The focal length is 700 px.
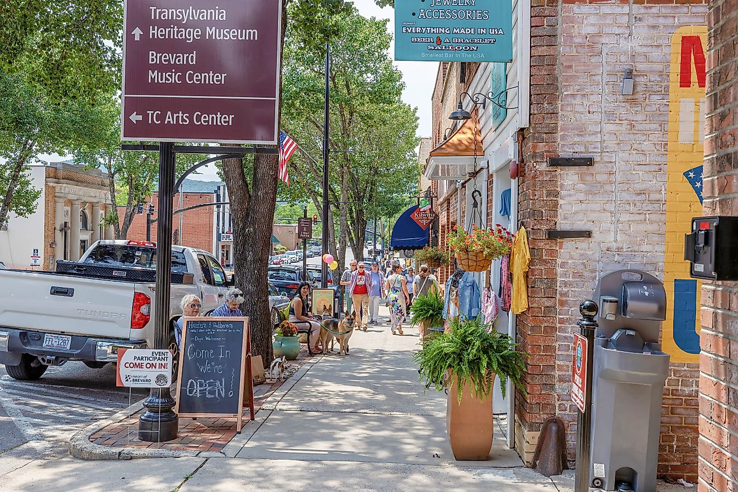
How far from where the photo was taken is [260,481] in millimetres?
5723

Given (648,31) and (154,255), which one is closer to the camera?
(648,31)

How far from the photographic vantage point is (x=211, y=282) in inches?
493

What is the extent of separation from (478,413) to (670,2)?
13.5 feet

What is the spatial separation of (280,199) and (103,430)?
89.5 ft

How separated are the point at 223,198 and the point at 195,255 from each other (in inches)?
2258

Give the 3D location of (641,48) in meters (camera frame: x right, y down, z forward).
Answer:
(2.44, -1.77, 6.30)

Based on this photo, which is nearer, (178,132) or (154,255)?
(178,132)

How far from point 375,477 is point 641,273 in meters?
2.84

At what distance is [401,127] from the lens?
33.5 metres

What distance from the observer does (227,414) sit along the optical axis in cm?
727

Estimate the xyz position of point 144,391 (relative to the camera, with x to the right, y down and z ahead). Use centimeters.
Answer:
(-317, 206, 996)

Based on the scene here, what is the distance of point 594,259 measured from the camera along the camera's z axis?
248 inches

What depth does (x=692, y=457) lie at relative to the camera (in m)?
6.13

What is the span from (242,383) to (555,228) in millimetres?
3550

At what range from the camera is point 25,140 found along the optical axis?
27031 mm

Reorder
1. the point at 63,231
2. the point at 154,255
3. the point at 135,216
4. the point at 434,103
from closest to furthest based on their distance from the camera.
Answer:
the point at 154,255 < the point at 434,103 < the point at 63,231 < the point at 135,216

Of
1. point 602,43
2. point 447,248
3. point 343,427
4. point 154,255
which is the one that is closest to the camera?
point 602,43

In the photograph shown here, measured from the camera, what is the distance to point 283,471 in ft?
19.7

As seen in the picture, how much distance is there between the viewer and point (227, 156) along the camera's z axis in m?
7.51

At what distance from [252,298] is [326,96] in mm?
11701

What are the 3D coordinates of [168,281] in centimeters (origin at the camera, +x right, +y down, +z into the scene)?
(-203, 36, 711)

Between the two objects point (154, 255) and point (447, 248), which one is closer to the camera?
point (154, 255)
